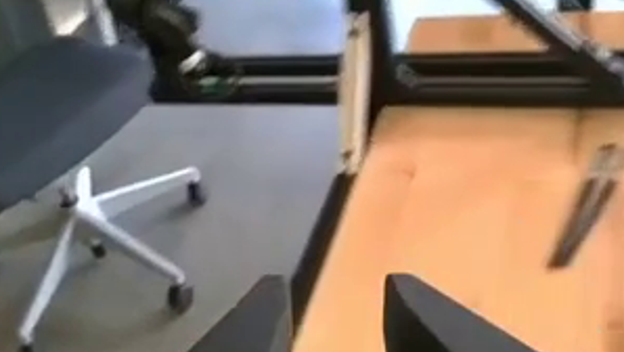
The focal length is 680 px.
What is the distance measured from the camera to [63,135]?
1397 mm

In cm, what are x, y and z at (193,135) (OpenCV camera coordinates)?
(-39.1, -13.4, 222.0)

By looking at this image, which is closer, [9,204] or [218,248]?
[9,204]

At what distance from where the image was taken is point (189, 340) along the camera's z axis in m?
1.572

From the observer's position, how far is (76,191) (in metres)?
1.793

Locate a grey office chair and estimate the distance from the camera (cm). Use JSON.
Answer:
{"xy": [61, 120], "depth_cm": 140.8}

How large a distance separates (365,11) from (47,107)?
1.028 meters

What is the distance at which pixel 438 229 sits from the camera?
567 mm

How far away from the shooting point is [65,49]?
1.663m

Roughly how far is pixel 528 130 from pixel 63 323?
138.8 cm

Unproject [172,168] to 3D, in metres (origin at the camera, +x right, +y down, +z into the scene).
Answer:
(-0.434, -0.022, 2.089)

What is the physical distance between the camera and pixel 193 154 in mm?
2133

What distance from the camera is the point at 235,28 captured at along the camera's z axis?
8.809 feet

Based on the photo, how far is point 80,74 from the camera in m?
1.549

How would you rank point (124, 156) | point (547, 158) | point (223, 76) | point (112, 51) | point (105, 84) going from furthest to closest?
1. point (124, 156)
2. point (112, 51)
3. point (105, 84)
4. point (223, 76)
5. point (547, 158)

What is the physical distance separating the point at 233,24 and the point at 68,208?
1.239m

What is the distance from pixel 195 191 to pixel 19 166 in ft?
2.174

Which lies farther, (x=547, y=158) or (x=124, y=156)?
(x=124, y=156)
